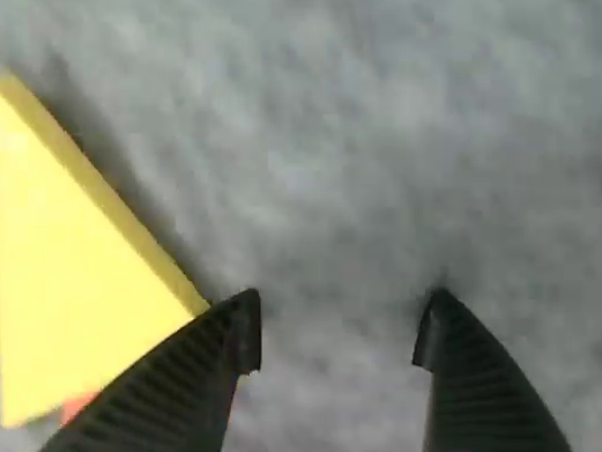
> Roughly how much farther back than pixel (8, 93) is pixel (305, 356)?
3.4 centimetres
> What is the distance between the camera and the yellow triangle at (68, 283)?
11.8 centimetres
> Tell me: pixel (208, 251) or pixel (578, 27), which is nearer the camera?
Pixel (578, 27)
